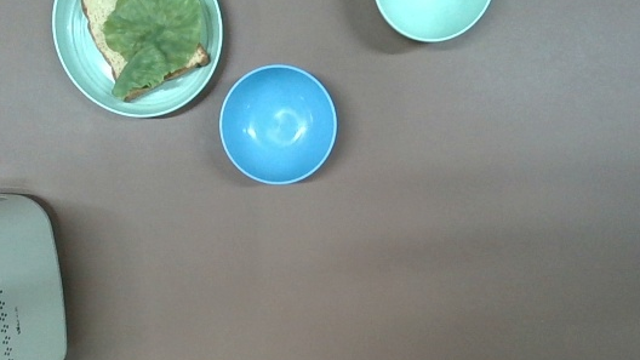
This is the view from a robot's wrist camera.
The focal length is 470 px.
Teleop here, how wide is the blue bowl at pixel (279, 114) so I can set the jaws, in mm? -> about 135 mm
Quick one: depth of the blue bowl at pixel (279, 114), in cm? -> about 58.4 cm
